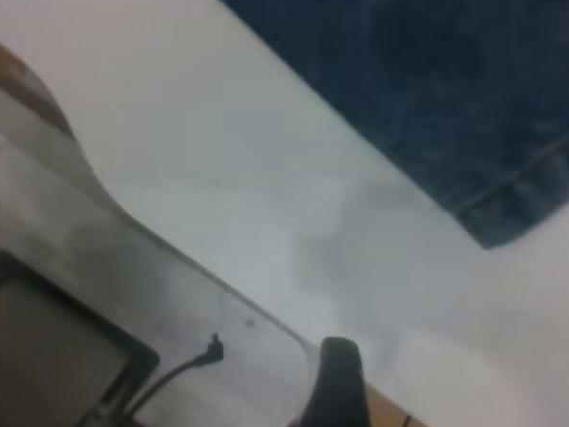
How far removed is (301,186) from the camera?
227 millimetres

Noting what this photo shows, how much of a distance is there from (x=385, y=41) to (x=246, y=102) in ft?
0.182

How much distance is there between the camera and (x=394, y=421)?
0.780 ft

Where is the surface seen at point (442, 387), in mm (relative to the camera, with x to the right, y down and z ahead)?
(65, 72, 241)

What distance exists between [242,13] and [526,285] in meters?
0.149

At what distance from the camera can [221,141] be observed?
0.227 meters

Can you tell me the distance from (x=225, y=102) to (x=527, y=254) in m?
0.129

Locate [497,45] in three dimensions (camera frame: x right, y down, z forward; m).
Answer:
(0.074, -0.058, 0.204)

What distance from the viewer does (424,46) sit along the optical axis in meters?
0.207

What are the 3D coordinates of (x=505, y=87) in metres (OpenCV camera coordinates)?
(0.078, -0.044, 0.207)

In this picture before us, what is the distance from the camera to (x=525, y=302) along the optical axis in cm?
22.9

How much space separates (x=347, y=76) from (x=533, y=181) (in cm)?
7.7

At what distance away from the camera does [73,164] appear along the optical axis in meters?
0.237

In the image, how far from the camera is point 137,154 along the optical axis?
0.762 ft

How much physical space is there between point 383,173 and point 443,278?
49mm

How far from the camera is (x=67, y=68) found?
230 mm

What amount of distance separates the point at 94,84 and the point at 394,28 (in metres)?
0.117

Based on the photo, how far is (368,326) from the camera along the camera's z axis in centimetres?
23.8
